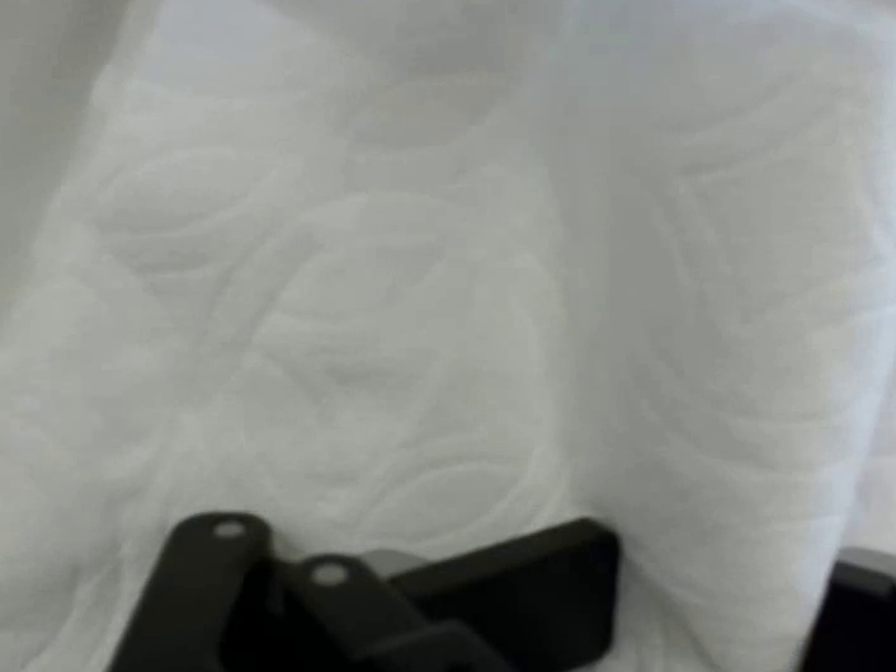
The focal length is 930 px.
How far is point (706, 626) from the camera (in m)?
0.136
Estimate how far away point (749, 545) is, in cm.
13.4
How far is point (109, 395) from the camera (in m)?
0.141
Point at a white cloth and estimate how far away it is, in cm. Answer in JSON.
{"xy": [482, 239], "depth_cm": 14.9}
